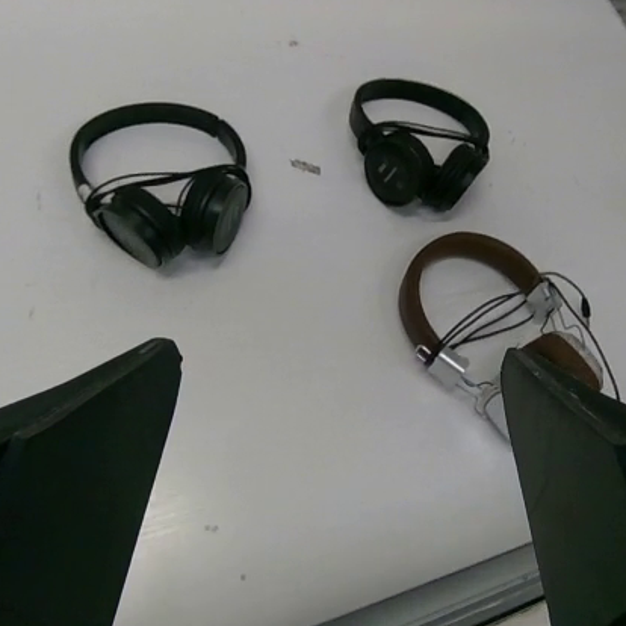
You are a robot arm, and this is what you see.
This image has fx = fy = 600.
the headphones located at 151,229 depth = 44.4 centimeters
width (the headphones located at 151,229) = 13.6 centimeters
